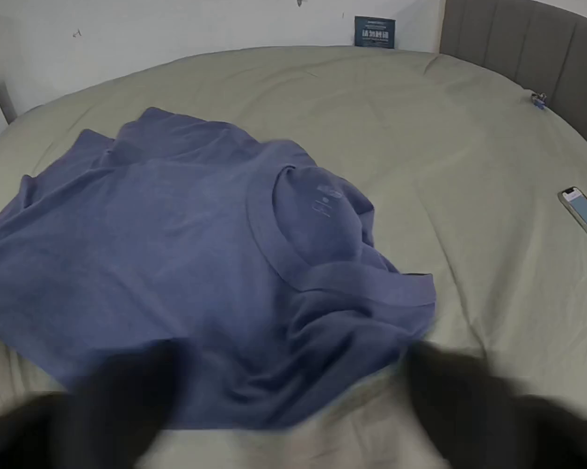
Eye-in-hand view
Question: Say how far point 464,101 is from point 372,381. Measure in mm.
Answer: Around 505 mm

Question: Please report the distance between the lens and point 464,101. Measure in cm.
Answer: Around 39.6 cm

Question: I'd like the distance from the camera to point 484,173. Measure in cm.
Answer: Around 26.3 cm

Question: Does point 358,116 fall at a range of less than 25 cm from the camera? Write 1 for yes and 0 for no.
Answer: 0

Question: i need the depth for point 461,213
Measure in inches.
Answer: Around 8.9 in

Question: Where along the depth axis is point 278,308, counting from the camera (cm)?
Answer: Around 19.2 cm

